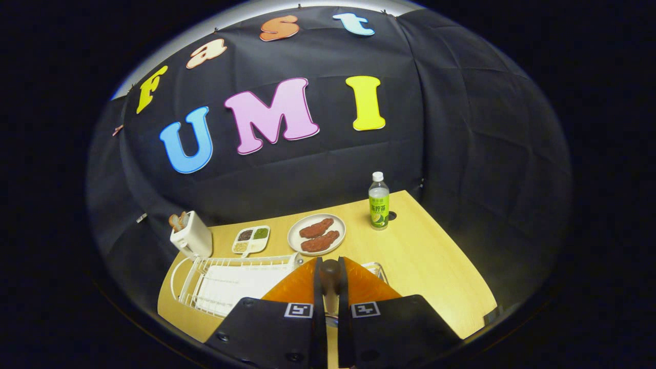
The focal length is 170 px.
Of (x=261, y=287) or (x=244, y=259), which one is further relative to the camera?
(x=244, y=259)

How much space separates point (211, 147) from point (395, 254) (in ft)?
2.632

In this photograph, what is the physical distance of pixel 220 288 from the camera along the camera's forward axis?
33.9cm

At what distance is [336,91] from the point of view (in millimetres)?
577

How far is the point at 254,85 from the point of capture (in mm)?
484

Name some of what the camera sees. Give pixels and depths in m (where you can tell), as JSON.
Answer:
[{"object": "brown spoon handle", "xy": [330, 270]}, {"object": "white rack", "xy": [230, 284], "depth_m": 0.358}, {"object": "toaster", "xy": [192, 237], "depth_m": 0.415}, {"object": "bench", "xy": [435, 266], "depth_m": 0.322}, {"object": "plate", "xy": [293, 237], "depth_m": 0.548}, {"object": "bottle", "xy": [378, 201], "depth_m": 0.458}]

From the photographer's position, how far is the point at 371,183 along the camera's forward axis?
2.652 ft

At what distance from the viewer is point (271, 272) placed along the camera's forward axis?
1.315ft

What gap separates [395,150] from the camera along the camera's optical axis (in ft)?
2.501

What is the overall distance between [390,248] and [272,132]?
0.624m

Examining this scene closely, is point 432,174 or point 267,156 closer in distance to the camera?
point 267,156

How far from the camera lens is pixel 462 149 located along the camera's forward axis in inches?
22.69

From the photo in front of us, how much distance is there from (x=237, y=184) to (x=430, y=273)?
78.5 centimetres

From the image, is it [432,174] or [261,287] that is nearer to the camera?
[261,287]

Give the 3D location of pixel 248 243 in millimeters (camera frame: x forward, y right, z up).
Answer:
(545, -308, -222)

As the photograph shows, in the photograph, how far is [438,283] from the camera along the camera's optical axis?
274mm

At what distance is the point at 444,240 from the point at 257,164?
745 mm

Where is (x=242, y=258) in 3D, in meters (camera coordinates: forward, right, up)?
(0.390, -0.250, -0.217)
